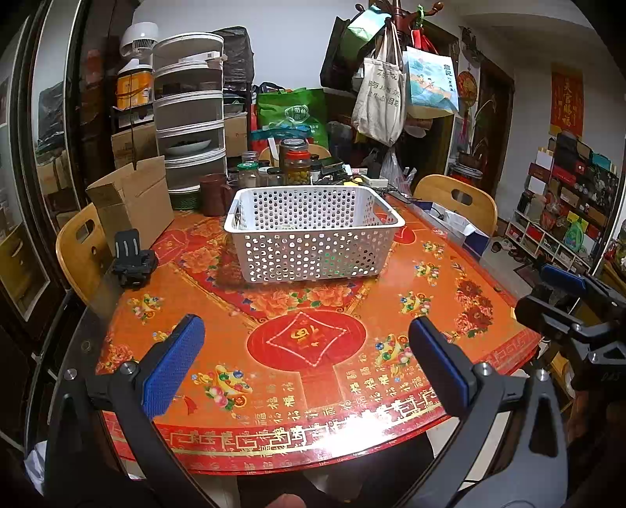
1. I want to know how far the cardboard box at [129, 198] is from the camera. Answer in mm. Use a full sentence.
The estimated depth of the cardboard box at [129, 198] from the camera is 424 millimeters.
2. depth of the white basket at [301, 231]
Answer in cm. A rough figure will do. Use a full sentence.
The camera sees the white basket at [301, 231] at a depth of 37 centimeters.
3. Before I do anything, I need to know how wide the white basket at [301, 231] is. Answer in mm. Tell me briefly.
In reality, the white basket at [301, 231] is 282 millimeters wide.
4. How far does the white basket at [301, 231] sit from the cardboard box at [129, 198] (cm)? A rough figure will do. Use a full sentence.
A string stretched from the cardboard box at [129, 198] to the white basket at [301, 231] would measure 40 centimeters.
